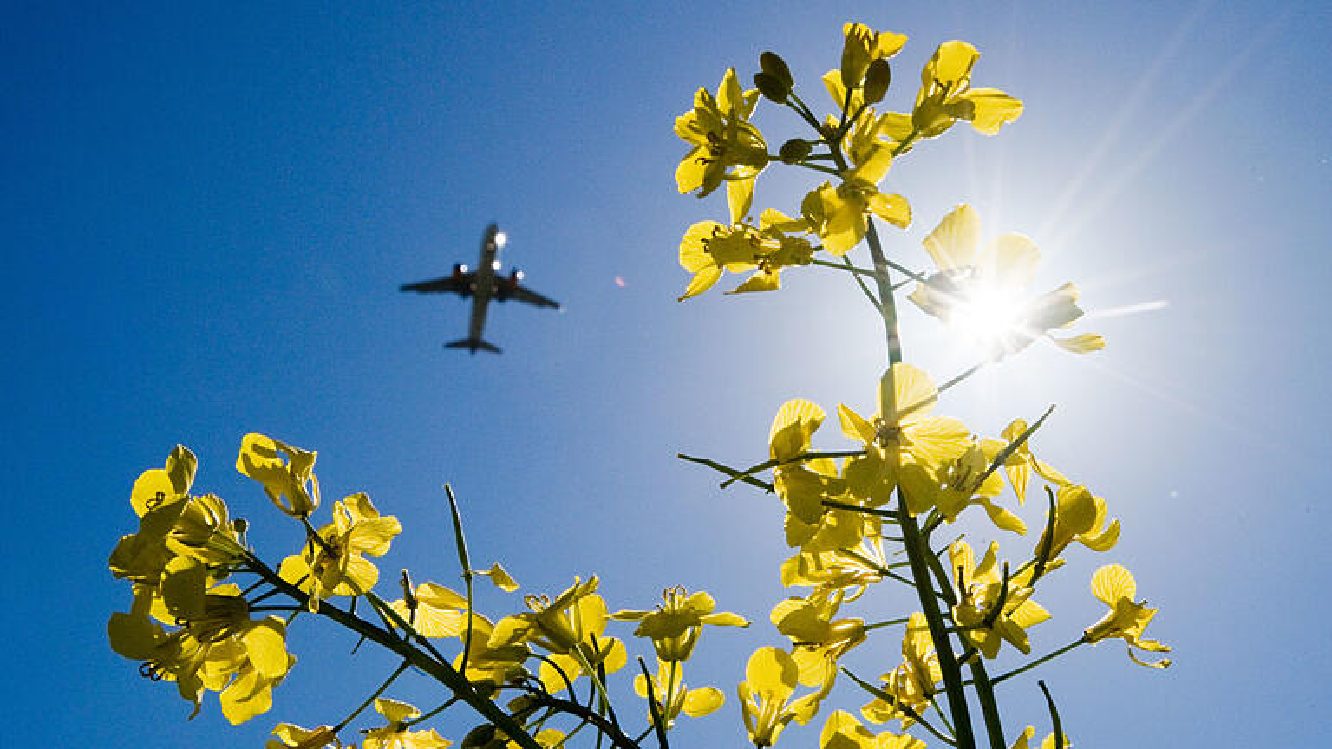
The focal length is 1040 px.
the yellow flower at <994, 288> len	26 mm.
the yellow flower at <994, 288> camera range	143 mm.
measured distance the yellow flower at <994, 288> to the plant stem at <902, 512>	34 mm.
